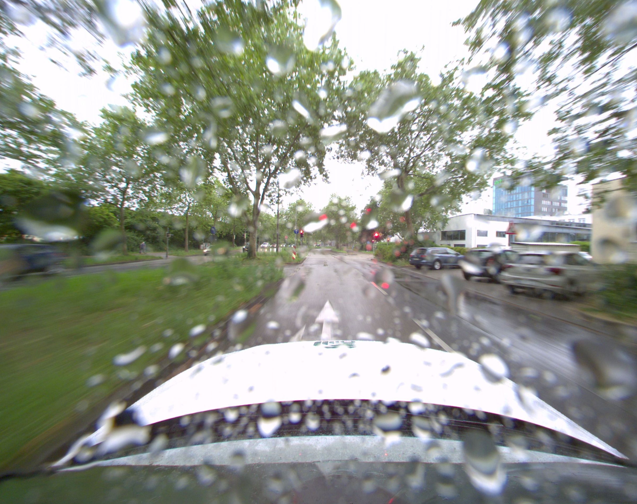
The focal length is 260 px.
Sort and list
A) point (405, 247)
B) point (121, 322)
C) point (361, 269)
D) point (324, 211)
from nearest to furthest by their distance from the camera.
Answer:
point (121, 322), point (361, 269), point (405, 247), point (324, 211)

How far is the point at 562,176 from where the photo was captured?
1074 cm

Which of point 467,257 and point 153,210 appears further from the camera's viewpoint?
point 153,210

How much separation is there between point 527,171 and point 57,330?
15.4 meters

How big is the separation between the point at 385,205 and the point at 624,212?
146 ft

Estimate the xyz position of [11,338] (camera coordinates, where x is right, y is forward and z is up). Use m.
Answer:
(-4.00, 3.60, -1.11)

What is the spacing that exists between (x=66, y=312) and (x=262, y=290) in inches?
154

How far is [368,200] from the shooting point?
71.8 m

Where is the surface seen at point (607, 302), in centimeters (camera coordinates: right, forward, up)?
(686, 575, -118)

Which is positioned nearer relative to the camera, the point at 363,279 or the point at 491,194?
the point at 363,279

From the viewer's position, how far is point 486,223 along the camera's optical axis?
57.3m

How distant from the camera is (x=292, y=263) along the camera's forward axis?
66.3 feet

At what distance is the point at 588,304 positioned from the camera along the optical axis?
6.30 m

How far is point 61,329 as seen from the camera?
3772 mm

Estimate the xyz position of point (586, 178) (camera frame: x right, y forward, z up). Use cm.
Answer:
(1082, 969, 291)

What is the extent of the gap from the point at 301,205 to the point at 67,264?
169ft

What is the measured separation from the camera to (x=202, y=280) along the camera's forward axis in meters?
7.25

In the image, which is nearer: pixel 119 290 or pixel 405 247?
pixel 119 290

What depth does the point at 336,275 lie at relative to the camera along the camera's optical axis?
42.1 feet

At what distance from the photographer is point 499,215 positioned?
58709 mm

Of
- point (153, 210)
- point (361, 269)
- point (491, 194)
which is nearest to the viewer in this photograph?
point (361, 269)

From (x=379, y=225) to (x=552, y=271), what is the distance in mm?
54303

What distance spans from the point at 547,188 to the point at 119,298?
1513cm
